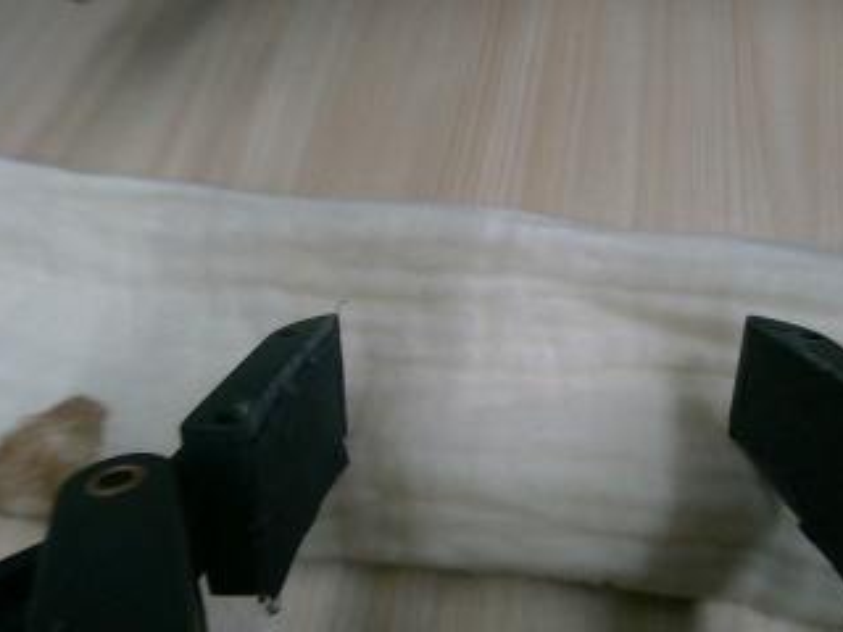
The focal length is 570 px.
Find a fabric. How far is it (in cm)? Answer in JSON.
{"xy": [541, 333], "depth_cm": 12.7}
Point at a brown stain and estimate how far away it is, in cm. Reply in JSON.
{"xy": [6, 480], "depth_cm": 9.3}
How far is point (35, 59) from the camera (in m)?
0.161
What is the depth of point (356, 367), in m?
0.122
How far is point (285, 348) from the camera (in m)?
0.081
